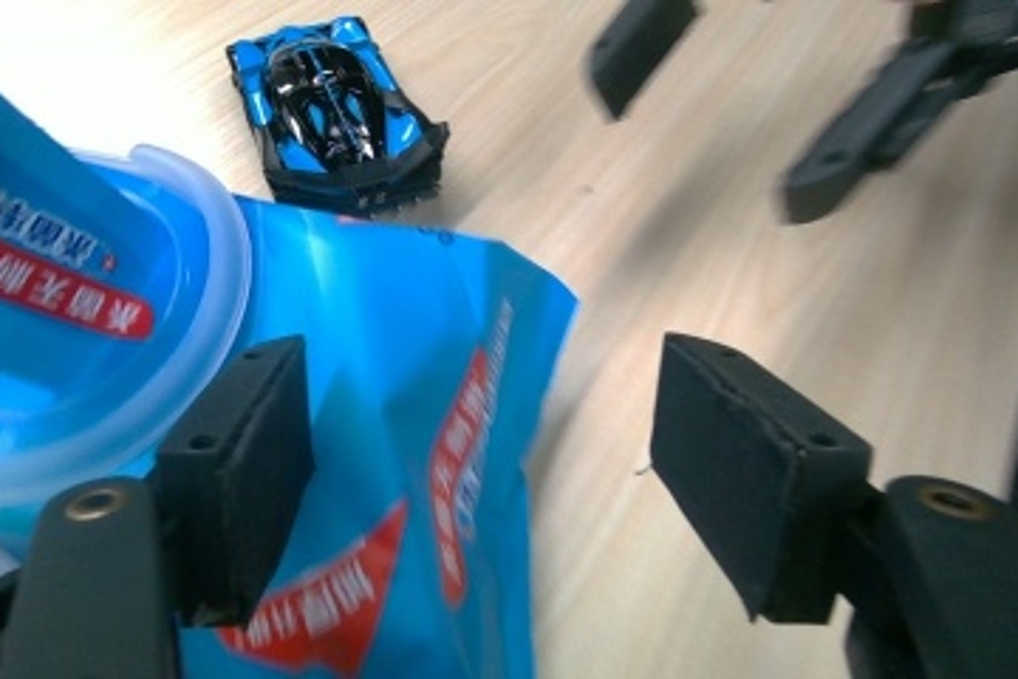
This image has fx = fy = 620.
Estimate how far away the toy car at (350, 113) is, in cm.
24.3
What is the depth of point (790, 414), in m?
0.07
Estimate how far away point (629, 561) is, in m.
0.16
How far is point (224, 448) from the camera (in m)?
0.07
